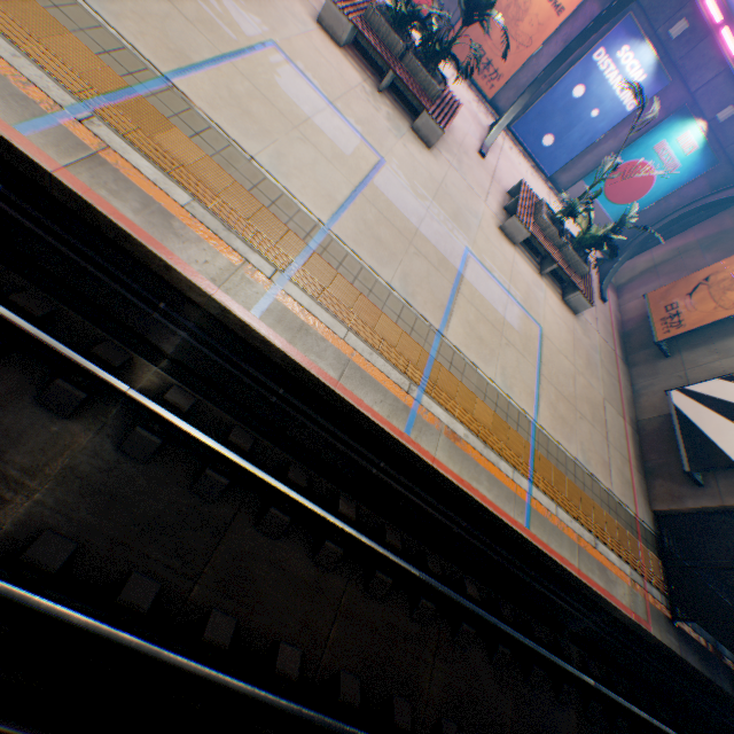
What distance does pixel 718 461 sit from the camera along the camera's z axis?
8617 mm

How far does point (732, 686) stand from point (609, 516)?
563 centimetres

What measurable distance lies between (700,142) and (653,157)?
1.33m

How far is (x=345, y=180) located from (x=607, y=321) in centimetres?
1175

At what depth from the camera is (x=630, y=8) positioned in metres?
11.5

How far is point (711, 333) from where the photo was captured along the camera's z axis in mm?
11625

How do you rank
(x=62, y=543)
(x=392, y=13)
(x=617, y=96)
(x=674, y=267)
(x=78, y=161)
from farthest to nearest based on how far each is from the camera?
(x=674, y=267) → (x=617, y=96) → (x=392, y=13) → (x=78, y=161) → (x=62, y=543)

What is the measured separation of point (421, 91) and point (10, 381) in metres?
10.6

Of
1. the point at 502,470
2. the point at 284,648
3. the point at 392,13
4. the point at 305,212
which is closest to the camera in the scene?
the point at 284,648

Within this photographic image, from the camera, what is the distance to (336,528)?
5.55 m

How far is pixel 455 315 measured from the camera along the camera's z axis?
302 inches

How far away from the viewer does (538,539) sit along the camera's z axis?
6645 mm

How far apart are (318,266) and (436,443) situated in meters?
3.42

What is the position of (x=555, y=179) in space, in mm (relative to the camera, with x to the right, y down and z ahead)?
(7964, -7916, 15492)

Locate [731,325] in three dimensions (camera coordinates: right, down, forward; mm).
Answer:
(11224, -1290, 11312)

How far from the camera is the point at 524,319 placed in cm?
959

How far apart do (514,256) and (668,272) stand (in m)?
8.53

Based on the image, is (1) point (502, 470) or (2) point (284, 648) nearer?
(2) point (284, 648)

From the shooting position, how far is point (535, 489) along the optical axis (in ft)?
23.4

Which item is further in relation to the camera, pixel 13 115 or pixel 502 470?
pixel 502 470

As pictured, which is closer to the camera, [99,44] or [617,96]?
[99,44]

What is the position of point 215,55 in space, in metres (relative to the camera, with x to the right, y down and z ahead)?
(-2.56, -5.24, 6.18)

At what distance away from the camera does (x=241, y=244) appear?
5.10m
